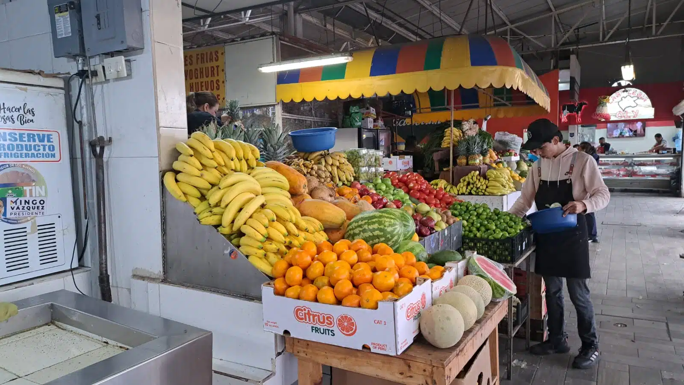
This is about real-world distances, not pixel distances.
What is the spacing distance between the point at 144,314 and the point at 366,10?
773 cm

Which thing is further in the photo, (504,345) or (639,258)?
(639,258)

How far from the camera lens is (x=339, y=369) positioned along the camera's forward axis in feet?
7.50

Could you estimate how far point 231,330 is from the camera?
234 centimetres

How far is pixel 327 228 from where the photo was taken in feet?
9.29

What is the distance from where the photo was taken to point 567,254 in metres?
3.62

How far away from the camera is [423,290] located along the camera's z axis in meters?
2.01

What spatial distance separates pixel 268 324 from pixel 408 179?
3.32 metres

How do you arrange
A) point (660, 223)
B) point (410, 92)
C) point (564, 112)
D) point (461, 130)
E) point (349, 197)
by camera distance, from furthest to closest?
point (564, 112) → point (660, 223) → point (461, 130) → point (410, 92) → point (349, 197)

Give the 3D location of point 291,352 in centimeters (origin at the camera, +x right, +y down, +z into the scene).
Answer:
(-24, 78, 216)

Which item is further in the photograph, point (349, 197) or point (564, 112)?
point (564, 112)

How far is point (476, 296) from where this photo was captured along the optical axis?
2145 mm

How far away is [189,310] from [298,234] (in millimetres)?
784

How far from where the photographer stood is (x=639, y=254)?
24.5ft

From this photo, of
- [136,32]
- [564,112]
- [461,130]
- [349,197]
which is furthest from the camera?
[564,112]

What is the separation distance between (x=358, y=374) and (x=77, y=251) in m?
2.09

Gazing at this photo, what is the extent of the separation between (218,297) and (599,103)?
66.0 feet

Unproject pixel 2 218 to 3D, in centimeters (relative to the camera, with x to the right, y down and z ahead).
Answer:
(-196, 15, 256)

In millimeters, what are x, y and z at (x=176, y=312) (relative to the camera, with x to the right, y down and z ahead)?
(-965, 699, 2590)

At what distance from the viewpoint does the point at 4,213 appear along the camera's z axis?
2566mm

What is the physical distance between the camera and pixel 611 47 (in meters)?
18.6

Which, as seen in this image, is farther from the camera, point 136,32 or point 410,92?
point 410,92

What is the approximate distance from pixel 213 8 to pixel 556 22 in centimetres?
1219
